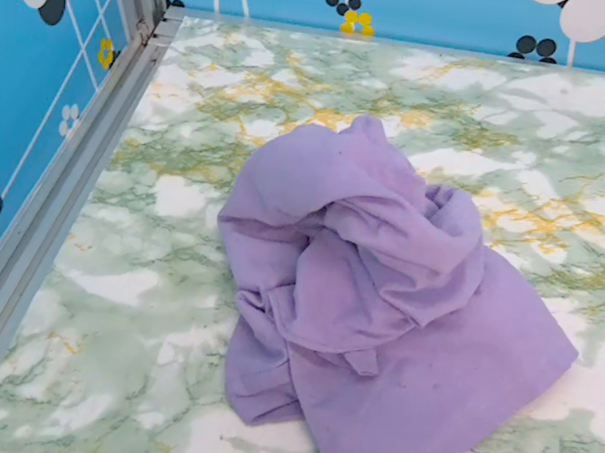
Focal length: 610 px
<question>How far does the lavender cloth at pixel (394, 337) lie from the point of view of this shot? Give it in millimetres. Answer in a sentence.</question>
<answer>In camera coordinates, the lavender cloth at pixel (394, 337) has a depth of 396 mm.</answer>
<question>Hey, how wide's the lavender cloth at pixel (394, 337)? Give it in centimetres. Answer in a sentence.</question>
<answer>The true width of the lavender cloth at pixel (394, 337) is 19.3 cm.</answer>
